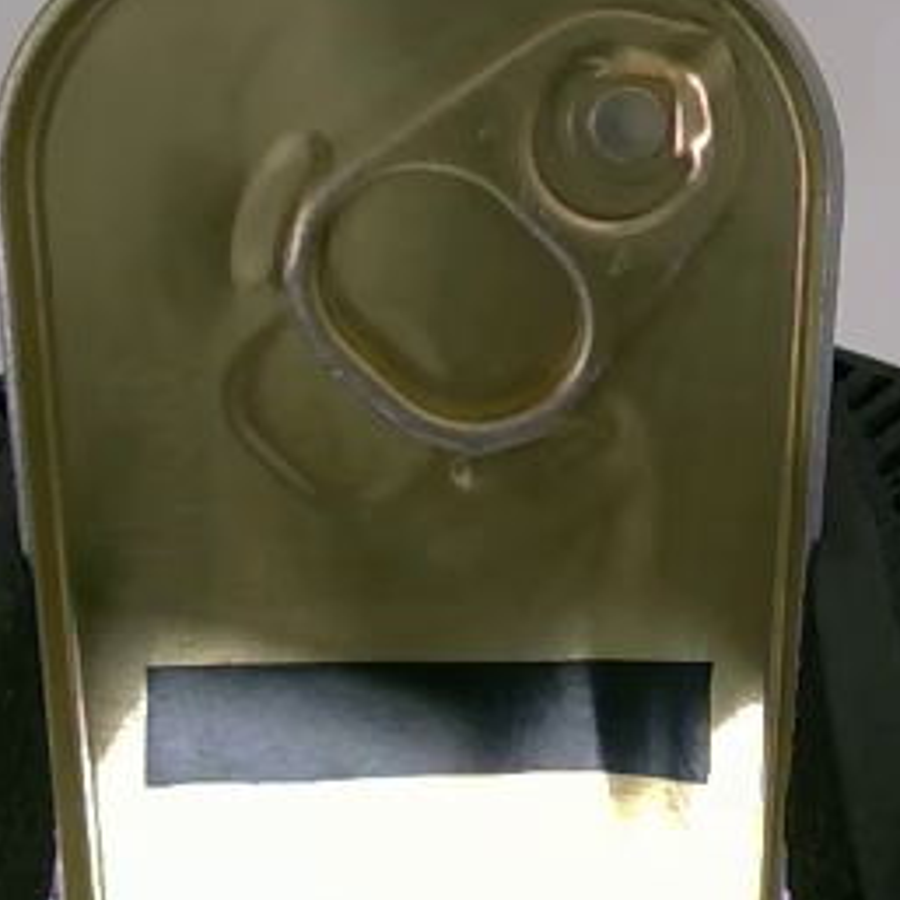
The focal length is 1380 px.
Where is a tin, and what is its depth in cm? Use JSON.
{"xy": [439, 541], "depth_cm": 9.3}
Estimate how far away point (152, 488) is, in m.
0.09
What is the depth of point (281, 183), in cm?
8.9
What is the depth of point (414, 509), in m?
0.09
